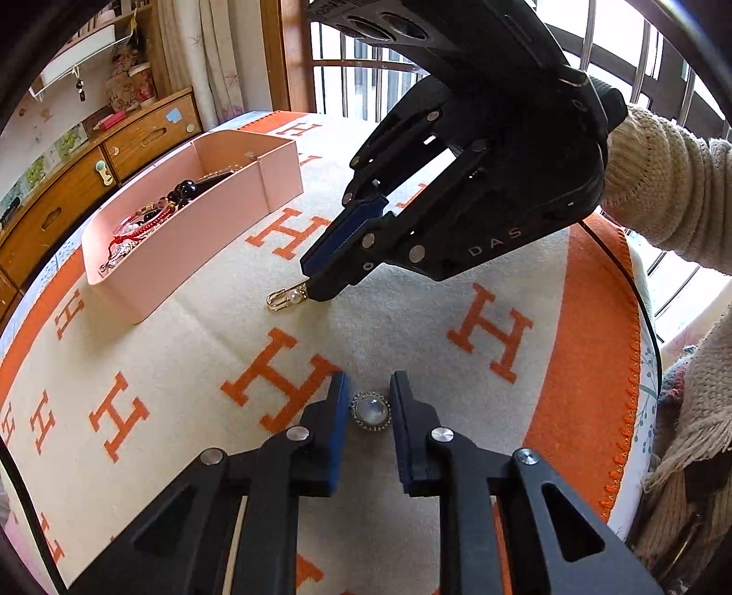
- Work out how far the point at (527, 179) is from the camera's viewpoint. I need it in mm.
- Approximately 70 mm
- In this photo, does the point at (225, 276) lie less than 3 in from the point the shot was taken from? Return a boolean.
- False
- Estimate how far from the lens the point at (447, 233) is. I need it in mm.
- Approximately 93 mm
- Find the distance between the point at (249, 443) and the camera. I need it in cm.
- Approximately 11.3 cm
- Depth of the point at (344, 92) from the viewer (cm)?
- Approximately 62.8 cm
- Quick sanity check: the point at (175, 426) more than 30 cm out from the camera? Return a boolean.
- False
